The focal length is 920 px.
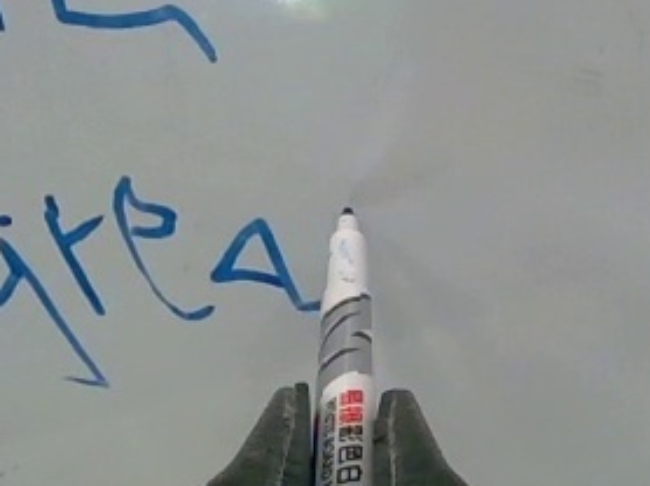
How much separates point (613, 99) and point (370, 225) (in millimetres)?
60

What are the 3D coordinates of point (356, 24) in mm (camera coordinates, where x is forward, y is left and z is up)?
(188, -7, 44)

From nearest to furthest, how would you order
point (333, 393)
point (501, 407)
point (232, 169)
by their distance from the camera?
point (333, 393), point (232, 169), point (501, 407)

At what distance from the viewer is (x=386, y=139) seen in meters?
0.20

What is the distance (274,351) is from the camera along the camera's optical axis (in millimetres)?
234

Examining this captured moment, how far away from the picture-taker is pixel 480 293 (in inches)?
8.44

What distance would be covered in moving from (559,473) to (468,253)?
0.07m

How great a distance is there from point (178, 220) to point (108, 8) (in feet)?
0.17

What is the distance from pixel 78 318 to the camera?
0.24 m

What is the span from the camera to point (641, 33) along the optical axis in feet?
0.58

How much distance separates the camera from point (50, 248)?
0.754ft

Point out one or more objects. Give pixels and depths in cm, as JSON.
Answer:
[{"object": "grey-white marker", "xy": [342, 339], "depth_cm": 16.1}]

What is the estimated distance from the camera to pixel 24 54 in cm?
20.4

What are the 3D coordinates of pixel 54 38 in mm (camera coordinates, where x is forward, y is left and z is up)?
(201, 57, 43)

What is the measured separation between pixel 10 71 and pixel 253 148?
0.06 meters

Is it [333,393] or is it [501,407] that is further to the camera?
[501,407]

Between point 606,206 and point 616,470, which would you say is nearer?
point 606,206

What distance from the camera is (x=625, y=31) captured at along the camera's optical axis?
17.8 cm
